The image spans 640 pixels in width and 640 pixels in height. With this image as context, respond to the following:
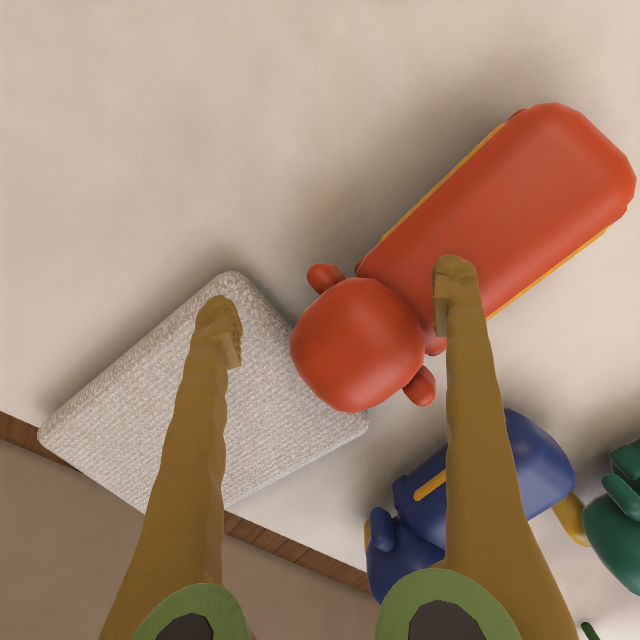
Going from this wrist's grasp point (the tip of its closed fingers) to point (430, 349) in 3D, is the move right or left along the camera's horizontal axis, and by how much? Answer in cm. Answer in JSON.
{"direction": "right", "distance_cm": 5.9}

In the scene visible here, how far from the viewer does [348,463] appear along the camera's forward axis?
0.34 metres

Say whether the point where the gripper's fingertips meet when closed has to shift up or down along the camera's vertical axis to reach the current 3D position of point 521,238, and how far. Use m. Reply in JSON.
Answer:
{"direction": "up", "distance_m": 0.030}

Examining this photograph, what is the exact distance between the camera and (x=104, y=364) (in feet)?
0.99

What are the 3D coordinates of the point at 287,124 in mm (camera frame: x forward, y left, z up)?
(214, 20, 123)

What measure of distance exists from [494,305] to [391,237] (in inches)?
2.71

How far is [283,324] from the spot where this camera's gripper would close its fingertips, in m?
0.09

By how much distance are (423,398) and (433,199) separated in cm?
11.1

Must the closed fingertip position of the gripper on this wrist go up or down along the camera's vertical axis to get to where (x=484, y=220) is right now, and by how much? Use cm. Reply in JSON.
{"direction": "up", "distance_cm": 4.0}

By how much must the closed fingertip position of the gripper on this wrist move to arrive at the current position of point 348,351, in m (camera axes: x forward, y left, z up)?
(0.001, -0.008, -0.027)

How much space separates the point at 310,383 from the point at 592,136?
184mm

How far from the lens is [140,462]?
0.31 metres

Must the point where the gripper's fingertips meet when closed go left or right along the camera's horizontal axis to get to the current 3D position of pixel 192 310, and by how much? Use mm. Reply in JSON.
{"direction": "left", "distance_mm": 97}

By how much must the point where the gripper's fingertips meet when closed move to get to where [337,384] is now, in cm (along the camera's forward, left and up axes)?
(0.7, -0.3, -4.5)

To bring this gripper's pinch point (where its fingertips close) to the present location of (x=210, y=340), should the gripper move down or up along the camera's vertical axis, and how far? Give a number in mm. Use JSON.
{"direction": "down", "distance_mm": 20}

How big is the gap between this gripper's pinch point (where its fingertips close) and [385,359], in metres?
0.04

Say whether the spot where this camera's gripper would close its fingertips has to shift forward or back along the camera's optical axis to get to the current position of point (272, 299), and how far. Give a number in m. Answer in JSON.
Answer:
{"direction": "forward", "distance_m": 0.094}

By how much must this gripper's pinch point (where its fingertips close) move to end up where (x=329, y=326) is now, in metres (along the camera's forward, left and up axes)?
(0.005, 0.001, -0.015)

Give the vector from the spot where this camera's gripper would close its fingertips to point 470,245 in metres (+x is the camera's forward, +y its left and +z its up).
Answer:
(0.006, -0.073, 0.028)

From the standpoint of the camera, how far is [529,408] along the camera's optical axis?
0.995 feet
